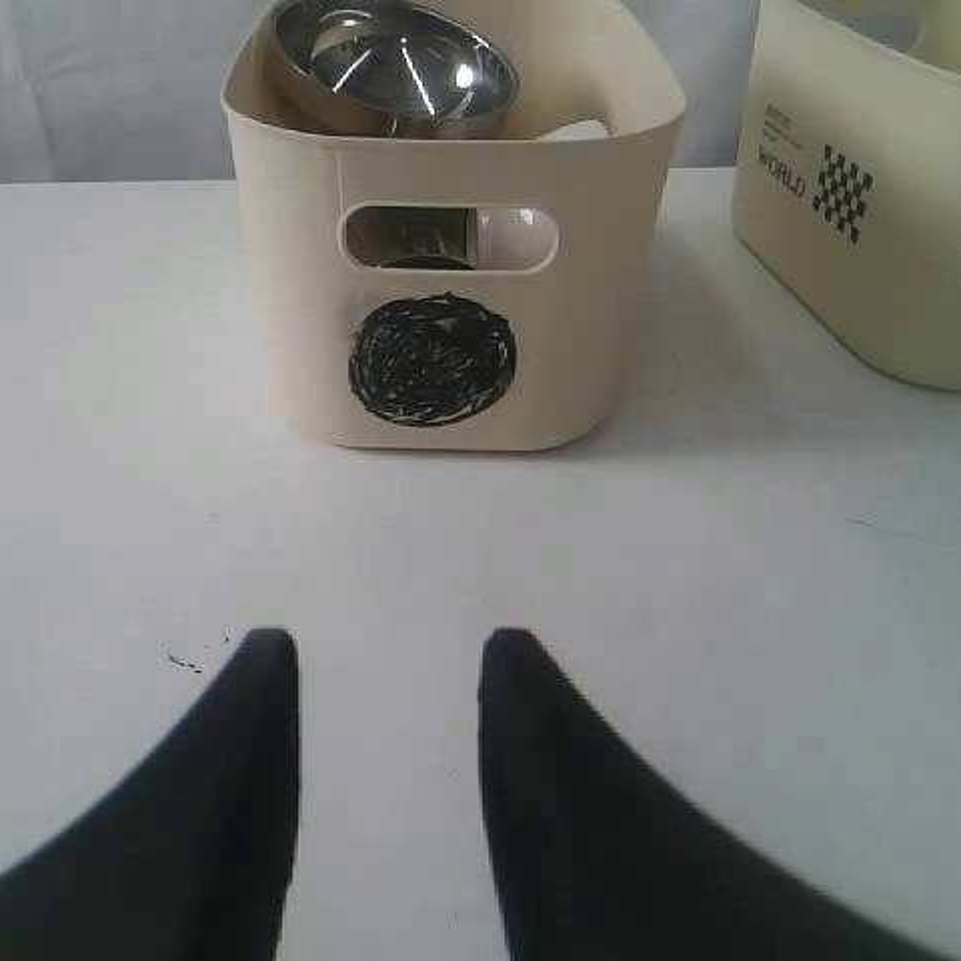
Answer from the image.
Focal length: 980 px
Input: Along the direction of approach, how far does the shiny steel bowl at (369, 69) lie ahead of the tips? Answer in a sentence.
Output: That'd be 414 mm.
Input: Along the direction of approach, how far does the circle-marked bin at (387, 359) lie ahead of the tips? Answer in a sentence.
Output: That'd be 275 mm.
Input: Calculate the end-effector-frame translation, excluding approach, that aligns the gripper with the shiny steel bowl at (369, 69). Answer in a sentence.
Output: Move 6 mm to the left and 70 mm up.
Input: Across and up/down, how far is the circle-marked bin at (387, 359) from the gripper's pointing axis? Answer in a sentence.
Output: Aligning the claw with the circle-marked bin at (387, 359) in the gripper's own frame takes 2 mm to the right and 37 mm down.
